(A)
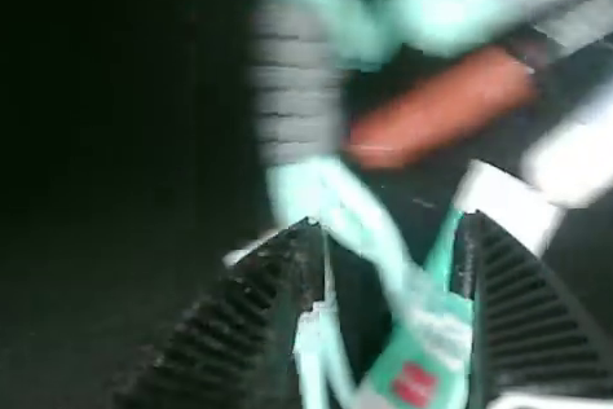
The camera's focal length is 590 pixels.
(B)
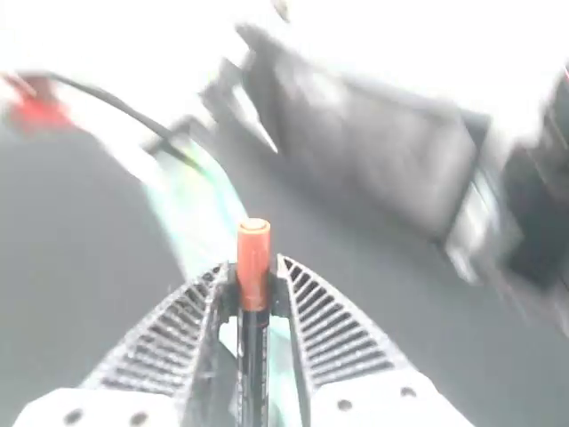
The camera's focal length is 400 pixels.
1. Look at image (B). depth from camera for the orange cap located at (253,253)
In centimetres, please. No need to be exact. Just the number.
12
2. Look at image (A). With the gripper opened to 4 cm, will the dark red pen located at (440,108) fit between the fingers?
yes
